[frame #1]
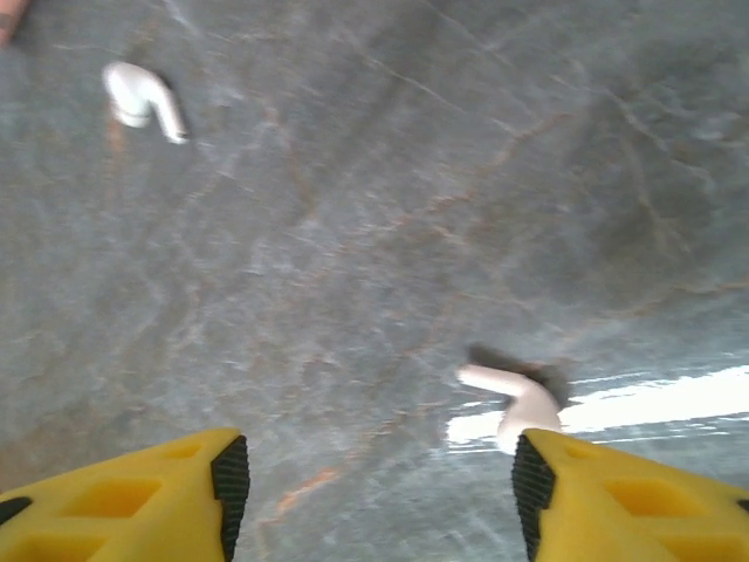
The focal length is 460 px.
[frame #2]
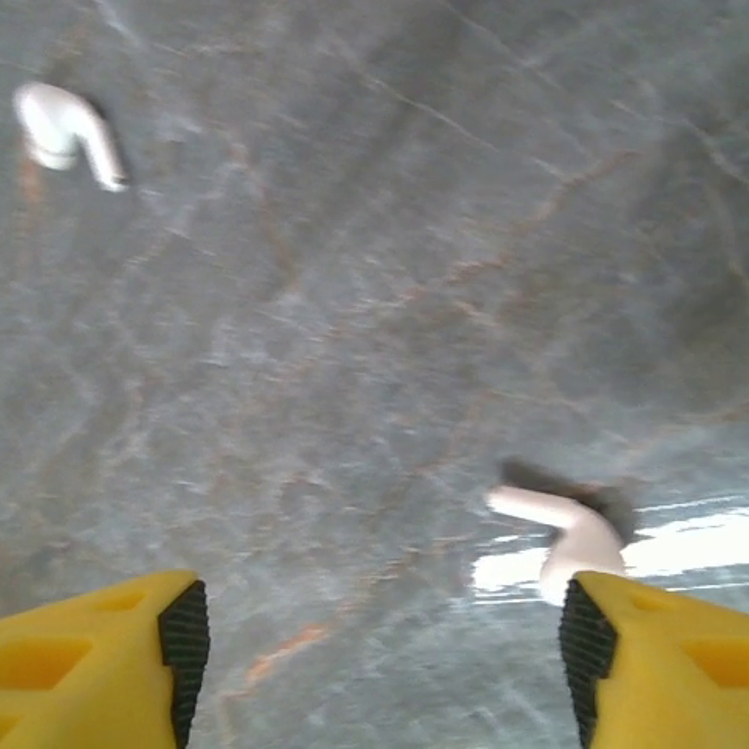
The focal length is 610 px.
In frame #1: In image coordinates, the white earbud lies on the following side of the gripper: left.
